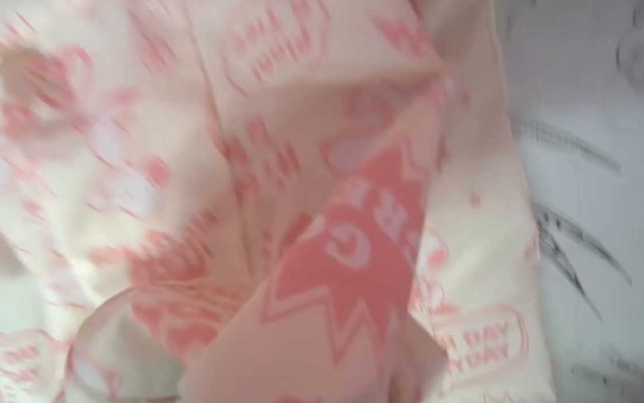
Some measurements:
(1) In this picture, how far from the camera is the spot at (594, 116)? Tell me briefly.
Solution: The distance between the lens and the spot at (594, 116) is 0.228 meters.
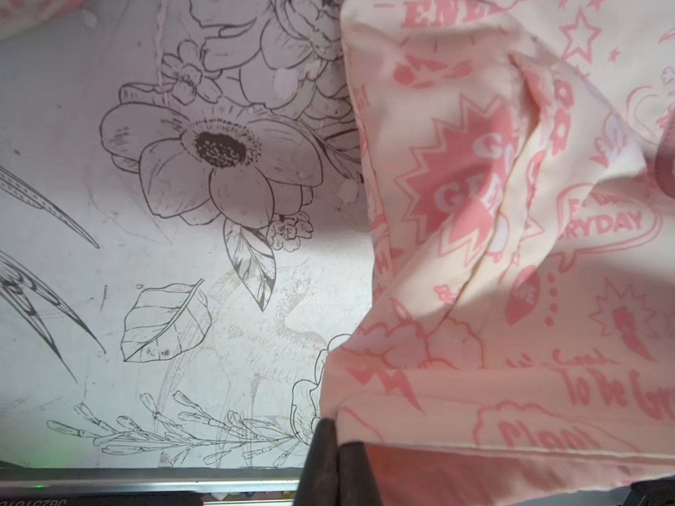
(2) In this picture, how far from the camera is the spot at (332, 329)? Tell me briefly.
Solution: The distance between the lens and the spot at (332, 329) is 0.195 meters.
